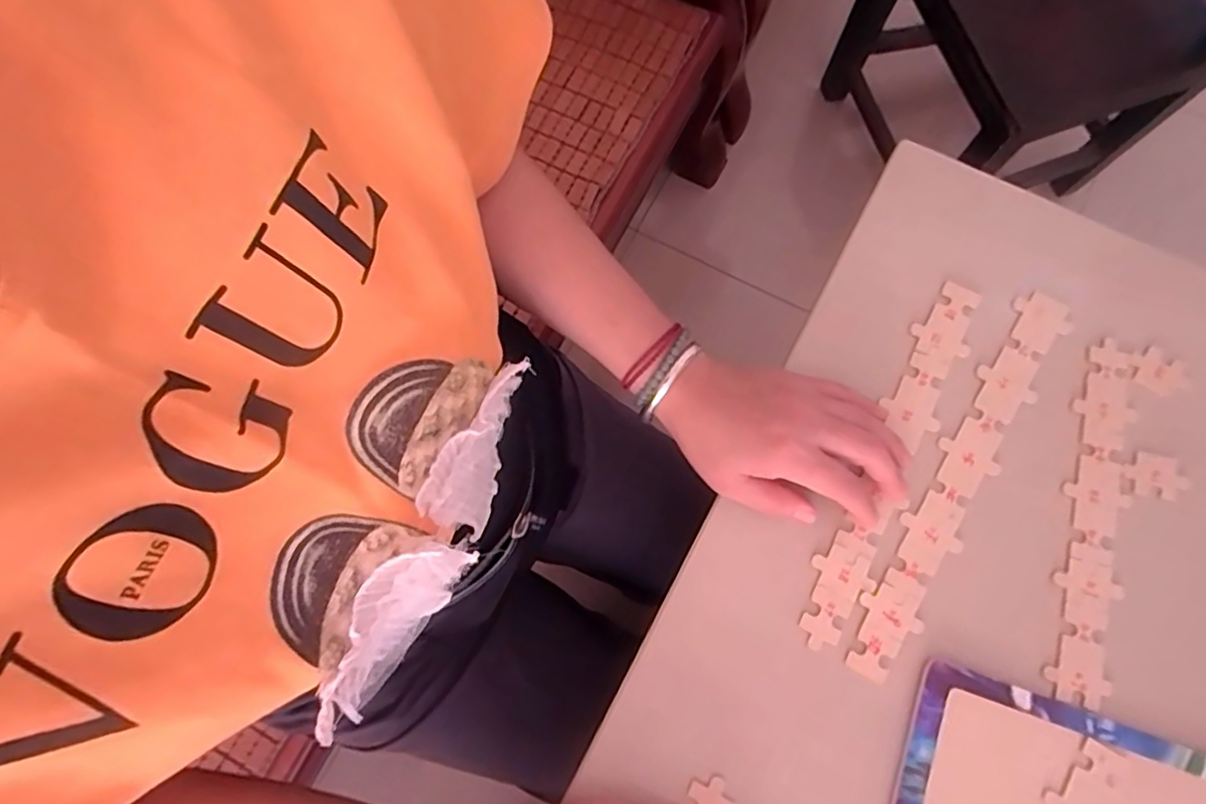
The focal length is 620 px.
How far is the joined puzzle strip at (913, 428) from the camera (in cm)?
38.7
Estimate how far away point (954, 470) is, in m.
0.380
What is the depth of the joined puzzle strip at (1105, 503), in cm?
37.2
